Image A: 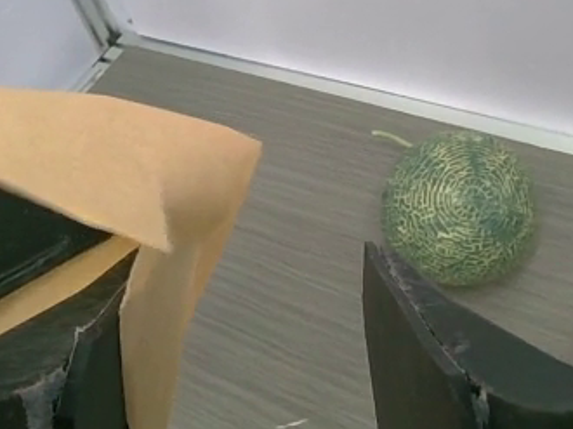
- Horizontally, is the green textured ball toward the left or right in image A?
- Right
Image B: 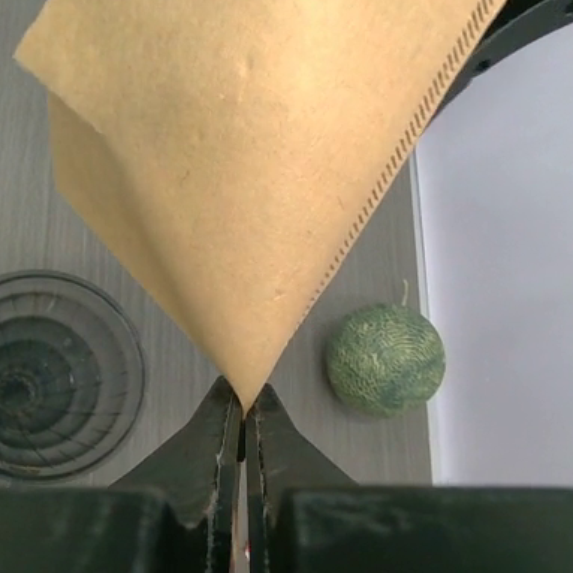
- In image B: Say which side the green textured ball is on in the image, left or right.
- Right
